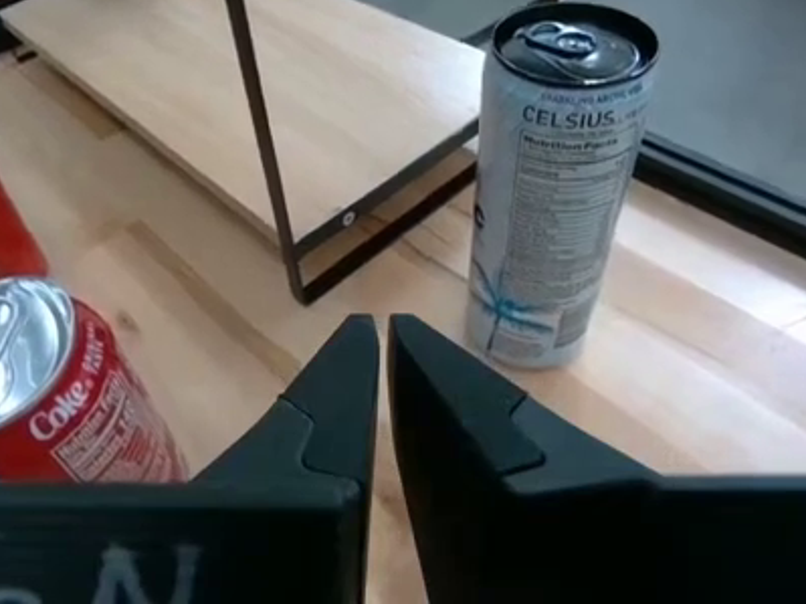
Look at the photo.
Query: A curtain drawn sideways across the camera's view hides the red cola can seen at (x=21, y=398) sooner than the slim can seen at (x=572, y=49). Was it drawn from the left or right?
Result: left
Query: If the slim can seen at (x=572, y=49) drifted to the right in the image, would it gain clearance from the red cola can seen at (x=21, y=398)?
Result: yes
